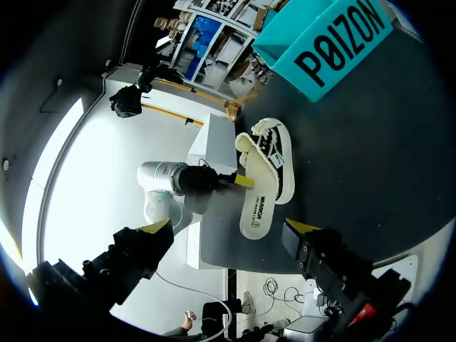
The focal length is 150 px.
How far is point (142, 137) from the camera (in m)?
1.725
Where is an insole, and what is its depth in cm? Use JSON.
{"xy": [257, 214], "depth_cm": 29.3}
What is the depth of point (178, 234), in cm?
149.0
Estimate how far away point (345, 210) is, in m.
0.202
